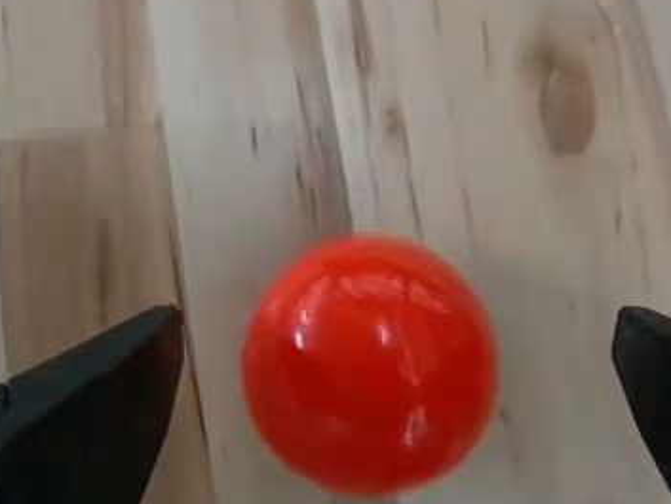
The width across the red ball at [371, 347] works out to 5.2 cm.
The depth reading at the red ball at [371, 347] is 11.9 cm.
